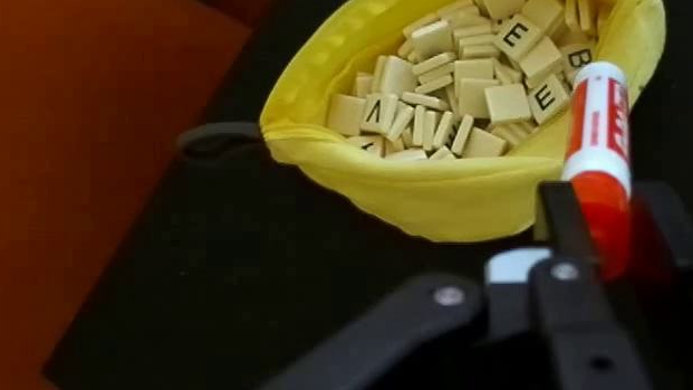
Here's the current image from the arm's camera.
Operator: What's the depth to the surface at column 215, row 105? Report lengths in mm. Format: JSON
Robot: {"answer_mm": 455}
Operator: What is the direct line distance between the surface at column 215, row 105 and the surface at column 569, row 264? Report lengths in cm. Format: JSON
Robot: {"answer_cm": 35.1}
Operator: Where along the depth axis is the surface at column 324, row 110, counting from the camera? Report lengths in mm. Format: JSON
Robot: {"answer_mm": 398}
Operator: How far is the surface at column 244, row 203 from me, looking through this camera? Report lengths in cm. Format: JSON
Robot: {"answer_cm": 44.6}
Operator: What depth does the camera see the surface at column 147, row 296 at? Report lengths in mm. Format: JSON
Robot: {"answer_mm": 463}
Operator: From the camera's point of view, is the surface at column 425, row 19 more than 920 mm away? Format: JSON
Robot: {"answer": false}
